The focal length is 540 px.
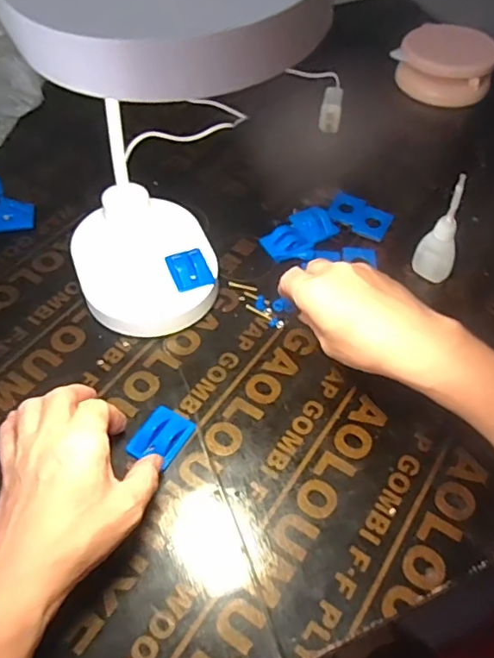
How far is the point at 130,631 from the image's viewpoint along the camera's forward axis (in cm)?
32.7

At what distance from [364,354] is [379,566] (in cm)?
14.0

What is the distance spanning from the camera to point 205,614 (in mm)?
334

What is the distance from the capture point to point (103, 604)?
1.103ft

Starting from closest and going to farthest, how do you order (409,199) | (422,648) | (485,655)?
(422,648)
(409,199)
(485,655)

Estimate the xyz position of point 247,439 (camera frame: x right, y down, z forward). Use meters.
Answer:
(0.000, 0.084, 0.408)

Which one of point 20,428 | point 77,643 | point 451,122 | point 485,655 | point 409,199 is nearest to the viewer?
point 77,643

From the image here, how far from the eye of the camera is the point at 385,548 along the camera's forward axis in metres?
0.36

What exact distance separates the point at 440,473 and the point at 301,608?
0.14 meters

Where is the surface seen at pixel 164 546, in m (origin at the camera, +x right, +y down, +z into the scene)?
(-0.055, 0.144, 0.357)

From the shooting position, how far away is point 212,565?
1.151ft

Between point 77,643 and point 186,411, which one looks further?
point 186,411

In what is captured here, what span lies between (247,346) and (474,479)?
0.20m

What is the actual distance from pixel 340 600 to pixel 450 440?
14.8 centimetres

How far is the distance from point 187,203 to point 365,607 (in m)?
0.41

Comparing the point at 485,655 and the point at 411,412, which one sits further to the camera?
the point at 485,655

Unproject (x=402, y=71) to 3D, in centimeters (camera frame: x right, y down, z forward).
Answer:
(20.1, -33.3, 70.4)

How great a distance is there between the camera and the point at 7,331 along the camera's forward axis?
0.47m

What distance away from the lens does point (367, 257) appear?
522 mm

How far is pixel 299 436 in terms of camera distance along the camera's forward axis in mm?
409

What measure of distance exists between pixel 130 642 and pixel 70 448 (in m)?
0.12

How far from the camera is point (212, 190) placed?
583 millimetres
